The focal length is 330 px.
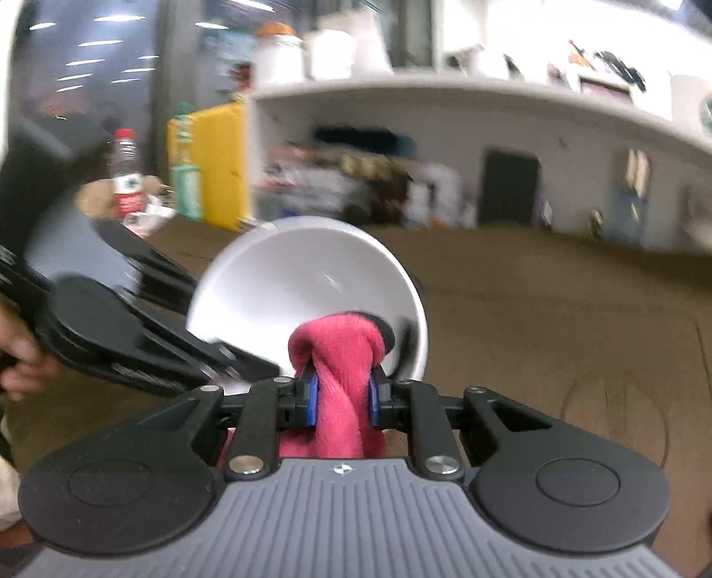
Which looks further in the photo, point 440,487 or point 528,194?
point 528,194

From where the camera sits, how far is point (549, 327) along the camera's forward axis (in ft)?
0.79

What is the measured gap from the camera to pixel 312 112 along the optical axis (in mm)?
537

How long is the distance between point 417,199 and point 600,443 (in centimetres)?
44.2

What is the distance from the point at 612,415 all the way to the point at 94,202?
855 millimetres

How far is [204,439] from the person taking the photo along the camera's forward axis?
0.07m

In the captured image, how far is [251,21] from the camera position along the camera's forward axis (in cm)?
97.6

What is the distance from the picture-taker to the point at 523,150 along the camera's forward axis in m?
0.40

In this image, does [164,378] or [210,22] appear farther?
[210,22]

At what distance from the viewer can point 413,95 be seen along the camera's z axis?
0.38 metres

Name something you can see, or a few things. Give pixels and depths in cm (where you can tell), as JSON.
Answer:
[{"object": "yellow box", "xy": [213, 168], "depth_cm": 51.0}, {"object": "water bottle", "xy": [126, 174]}, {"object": "pink cloth", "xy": [341, 356], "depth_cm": 11.8}, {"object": "bowl", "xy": [302, 285], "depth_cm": 20.2}]

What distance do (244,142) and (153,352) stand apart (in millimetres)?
430

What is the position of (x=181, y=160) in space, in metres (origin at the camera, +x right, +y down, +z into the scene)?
(-0.285, -0.228, 0.495)

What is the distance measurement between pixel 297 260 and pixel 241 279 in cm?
3.6

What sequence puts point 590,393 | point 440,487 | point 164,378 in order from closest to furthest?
point 440,487
point 164,378
point 590,393

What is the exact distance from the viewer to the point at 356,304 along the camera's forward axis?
0.19 meters

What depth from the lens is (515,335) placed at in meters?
0.25

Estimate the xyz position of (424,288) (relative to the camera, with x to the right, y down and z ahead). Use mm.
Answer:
(75, -2, 309)
